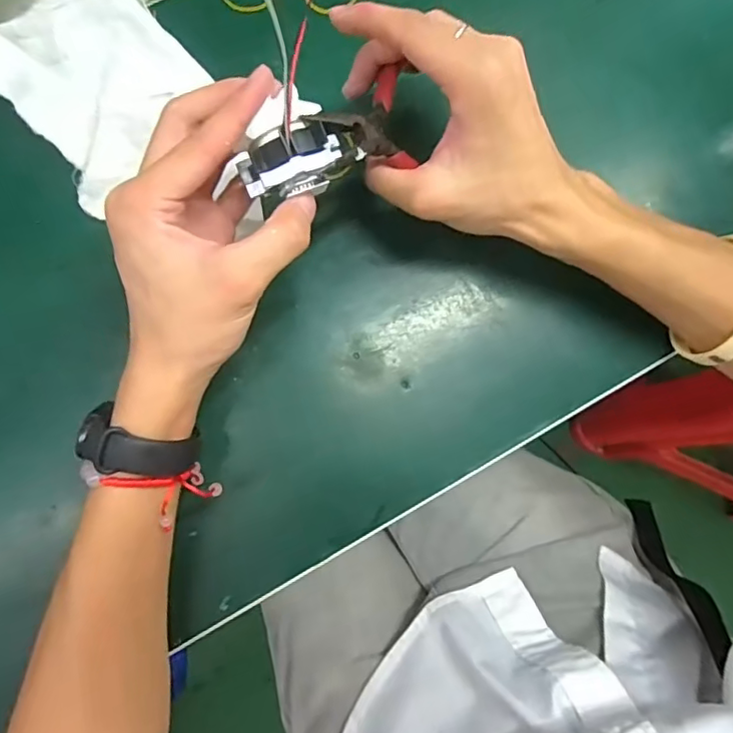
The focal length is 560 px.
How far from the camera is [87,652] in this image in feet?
0.808

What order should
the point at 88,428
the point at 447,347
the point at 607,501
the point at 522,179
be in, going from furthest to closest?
the point at 607,501, the point at 447,347, the point at 522,179, the point at 88,428

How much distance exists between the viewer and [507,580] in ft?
1.547

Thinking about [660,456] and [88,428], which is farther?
[660,456]

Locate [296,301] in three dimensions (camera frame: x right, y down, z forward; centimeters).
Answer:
(-4.2, -3.9, 32.8)

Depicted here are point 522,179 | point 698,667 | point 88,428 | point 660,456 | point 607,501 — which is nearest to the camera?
point 88,428

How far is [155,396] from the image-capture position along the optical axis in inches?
9.69

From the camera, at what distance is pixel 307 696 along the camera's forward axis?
46.8cm

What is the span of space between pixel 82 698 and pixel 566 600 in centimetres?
35.2

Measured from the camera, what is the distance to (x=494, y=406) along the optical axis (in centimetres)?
33.5

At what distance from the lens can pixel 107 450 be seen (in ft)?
0.781

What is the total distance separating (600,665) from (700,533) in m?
0.766

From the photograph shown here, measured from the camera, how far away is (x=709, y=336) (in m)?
0.317

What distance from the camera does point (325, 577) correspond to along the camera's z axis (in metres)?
0.495

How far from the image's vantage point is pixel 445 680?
0.432 meters

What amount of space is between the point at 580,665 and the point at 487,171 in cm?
32.8

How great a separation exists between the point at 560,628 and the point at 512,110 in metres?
0.374

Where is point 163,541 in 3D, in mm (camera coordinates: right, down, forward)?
(-98, 83, 270)

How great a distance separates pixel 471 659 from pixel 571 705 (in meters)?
0.073

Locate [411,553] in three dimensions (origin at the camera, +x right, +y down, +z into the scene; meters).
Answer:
(0.040, 0.172, 0.536)

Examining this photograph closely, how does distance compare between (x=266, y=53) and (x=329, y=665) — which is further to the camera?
(x=329, y=665)

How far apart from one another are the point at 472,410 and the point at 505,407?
0.019m
